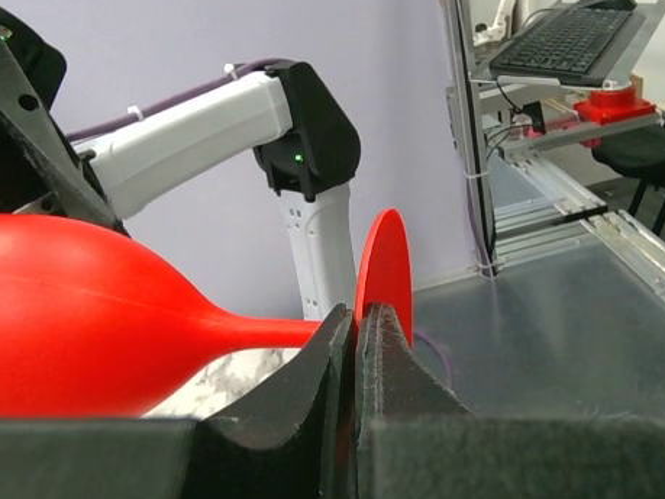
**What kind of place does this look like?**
A robotics lab or workshop

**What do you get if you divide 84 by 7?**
12

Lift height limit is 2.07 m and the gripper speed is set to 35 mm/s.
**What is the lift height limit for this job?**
2.07 m

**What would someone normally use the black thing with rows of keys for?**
It is used for typing text and commands into a computer.

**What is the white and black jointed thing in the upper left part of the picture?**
A robot arm

**which is nearer, the spot at [36, 315] or the spot at [659, 182]**
The spot at [36, 315]

